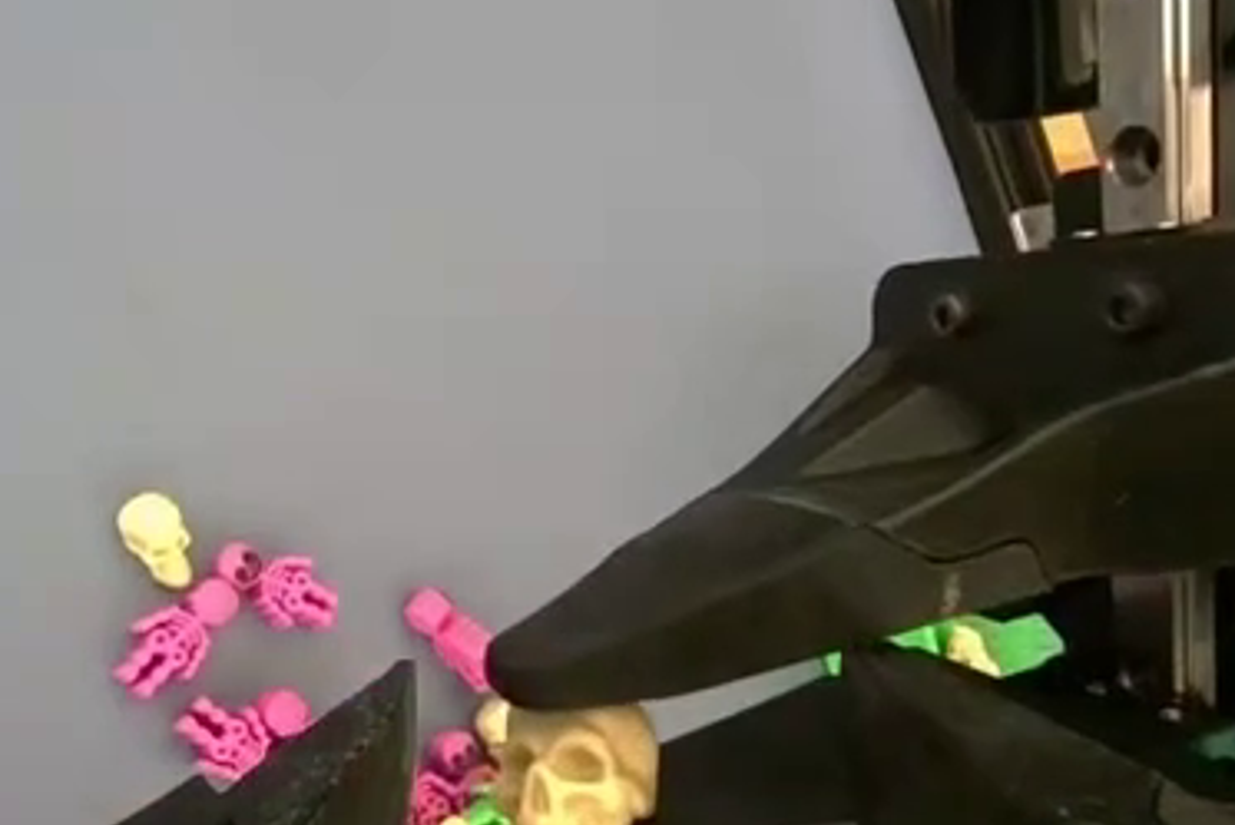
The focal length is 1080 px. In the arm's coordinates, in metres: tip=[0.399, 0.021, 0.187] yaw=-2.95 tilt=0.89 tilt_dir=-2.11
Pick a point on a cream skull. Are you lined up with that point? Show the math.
Cream skull: pixel (571, 803)
Where the gripper would land if it went straight down: (605, 685)
Error right in the picture ≈ -0.006 m
Error up in the picture ≈ -0.011 m
Picture right, in the arm's axes = (cos(yaw), sin(yaw)) = (cos(-2.95), sin(-2.95)) = (-0.982, -0.190)
Picture up, in the arm's axes = (-sin(yaw), cos(yaw)) = (0.190, -0.982)
Move = error right · picture right + error up · picture up = -0.006 · (-0.982, -0.190) + (-0.011) · (0.190, -0.982) = (0.004, 0.012) m
New position = tip + move = (0.399, 0.021) + (0.004, 0.012) = (0.403, 0.033) m
Distance to move = √(0.004² + 0.012²) = 0.013 m
Lined up (within 0.02 m)? 0.013 < 0.02, so yes
